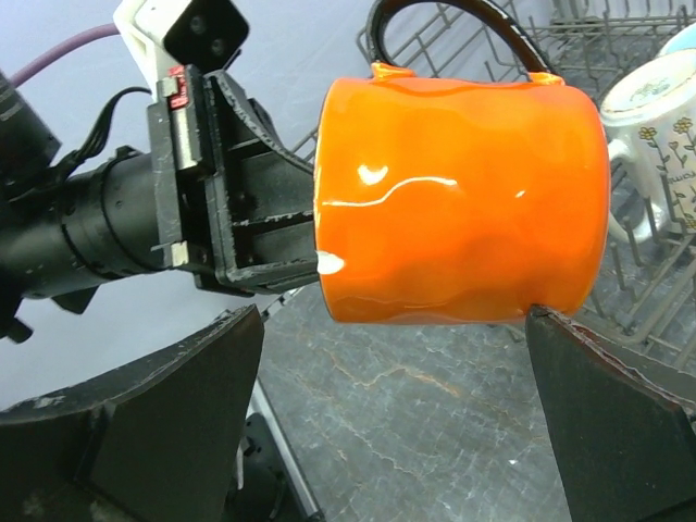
To swap the orange mug at (462,173) and the patterned mug at (683,144), which way should someone at the camera slide the patterned mug at (683,144), left or right?
Answer:
left
If the two objects were slid sideways until they lined up along the camera's line of sight, which would be blocked from view, the orange mug at (462,173) or the patterned mug at (683,144)?
Answer:
the patterned mug
If the picture were rotated 90 degrees to the left, would the patterned mug at (683,144) sit above or below the orange mug at (462,173)?
Answer:
above
